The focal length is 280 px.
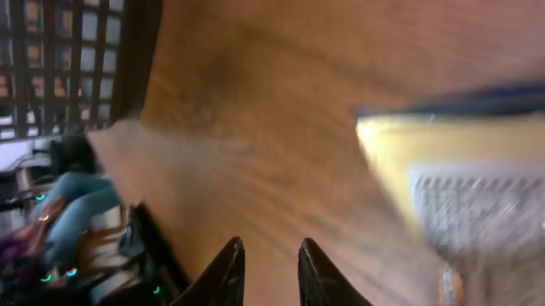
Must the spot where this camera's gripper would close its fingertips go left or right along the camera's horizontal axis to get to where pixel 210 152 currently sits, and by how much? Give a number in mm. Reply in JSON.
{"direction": "left", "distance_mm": 61}

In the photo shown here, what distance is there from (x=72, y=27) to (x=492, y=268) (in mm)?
386

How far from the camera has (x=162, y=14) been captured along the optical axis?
33.8 cm

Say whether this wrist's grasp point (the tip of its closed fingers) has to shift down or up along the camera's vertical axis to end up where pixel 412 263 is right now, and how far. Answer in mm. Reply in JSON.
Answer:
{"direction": "down", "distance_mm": 27}

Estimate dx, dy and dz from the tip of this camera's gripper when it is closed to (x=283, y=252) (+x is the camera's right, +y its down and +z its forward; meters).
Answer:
(0.011, 0.046, 0.127)

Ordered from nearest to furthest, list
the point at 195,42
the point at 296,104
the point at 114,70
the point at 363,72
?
the point at 363,72 → the point at 296,104 → the point at 195,42 → the point at 114,70

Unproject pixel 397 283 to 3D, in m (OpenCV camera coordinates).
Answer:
(0.073, 0.076, 0.158)

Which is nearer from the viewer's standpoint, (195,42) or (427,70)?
(427,70)

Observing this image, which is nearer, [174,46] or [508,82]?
[508,82]

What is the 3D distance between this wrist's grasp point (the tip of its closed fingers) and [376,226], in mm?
95

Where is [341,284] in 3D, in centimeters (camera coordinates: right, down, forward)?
(1.6, 3.0, 6.2)

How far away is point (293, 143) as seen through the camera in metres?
0.20

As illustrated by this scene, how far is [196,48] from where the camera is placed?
0.29 metres

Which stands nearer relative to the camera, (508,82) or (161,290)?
(508,82)

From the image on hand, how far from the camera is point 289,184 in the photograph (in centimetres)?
21.2

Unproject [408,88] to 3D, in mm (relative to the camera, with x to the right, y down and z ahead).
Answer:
(73, -33, 146)

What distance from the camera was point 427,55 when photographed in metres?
0.14

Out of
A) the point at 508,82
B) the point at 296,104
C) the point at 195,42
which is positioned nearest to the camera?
the point at 508,82

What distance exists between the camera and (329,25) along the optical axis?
6.93 inches

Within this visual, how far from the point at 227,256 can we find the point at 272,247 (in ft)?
0.53

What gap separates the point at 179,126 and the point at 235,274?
273mm

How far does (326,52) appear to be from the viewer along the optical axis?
0.18 meters

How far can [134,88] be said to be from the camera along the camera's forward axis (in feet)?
1.23

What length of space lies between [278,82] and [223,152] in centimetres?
9.5

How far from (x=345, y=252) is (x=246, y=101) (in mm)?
142

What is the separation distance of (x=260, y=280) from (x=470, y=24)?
23.4cm

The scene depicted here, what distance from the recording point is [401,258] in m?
0.16
